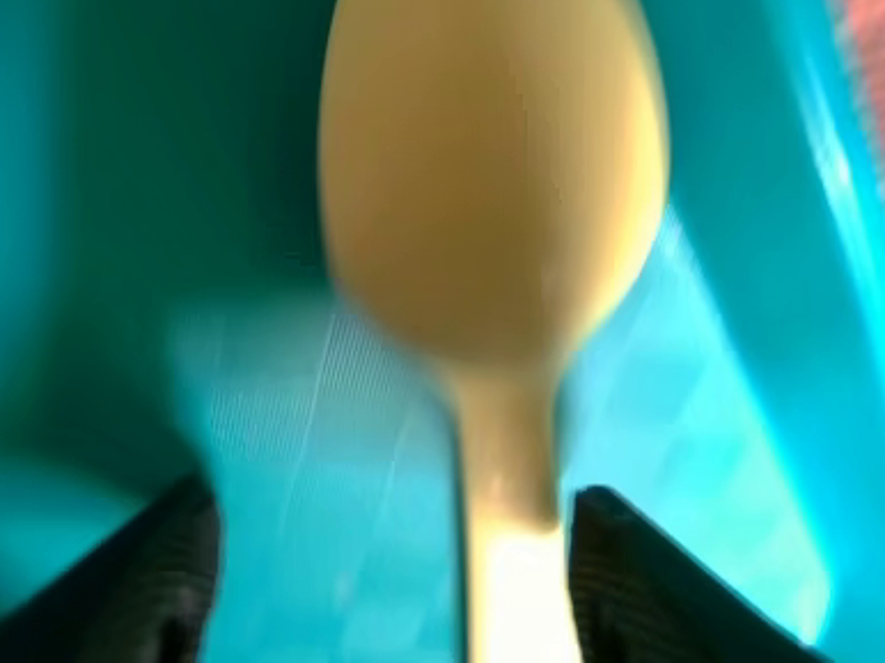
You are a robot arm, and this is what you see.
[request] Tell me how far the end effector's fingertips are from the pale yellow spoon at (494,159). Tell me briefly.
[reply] Around 5.2 cm to the pale yellow spoon at (494,159).
